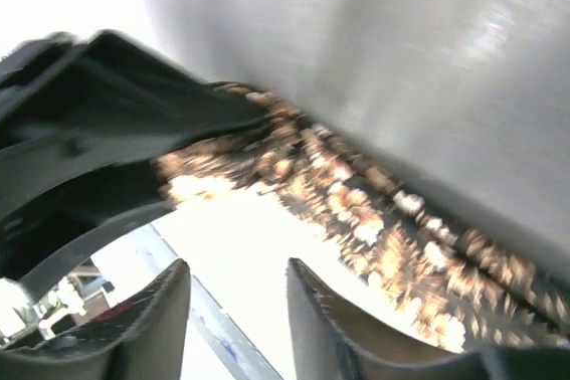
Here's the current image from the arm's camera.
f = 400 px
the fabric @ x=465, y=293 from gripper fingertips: 0.080 meters
